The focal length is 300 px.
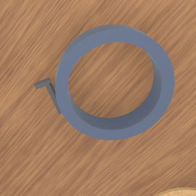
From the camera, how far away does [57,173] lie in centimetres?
30.1

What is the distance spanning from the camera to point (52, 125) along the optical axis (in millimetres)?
280

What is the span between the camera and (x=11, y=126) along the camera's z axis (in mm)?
276

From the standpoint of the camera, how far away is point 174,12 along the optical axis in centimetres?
25.4

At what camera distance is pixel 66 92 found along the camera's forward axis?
244 mm

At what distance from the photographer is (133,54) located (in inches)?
10.36
